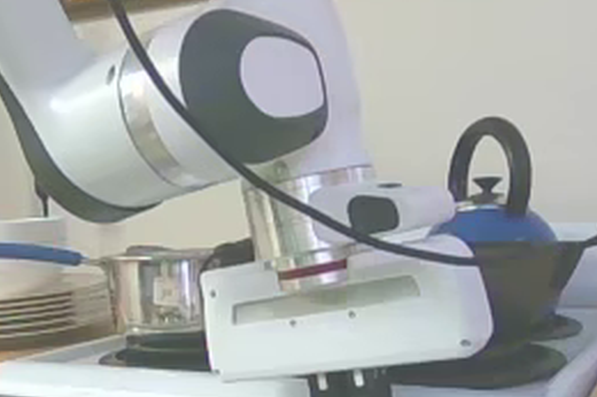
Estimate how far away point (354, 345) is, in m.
0.572
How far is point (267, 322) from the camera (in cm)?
60.7
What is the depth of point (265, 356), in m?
0.612
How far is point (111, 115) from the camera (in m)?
0.499
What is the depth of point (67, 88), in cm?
52.6
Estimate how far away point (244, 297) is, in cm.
61.7
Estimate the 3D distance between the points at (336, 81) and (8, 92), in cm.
19.5
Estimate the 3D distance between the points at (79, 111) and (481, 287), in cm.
25.7
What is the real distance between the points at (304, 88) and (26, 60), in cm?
16.1
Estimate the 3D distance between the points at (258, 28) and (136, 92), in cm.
7.3
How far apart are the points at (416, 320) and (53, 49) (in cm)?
26.8
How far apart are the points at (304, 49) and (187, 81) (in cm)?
8.0
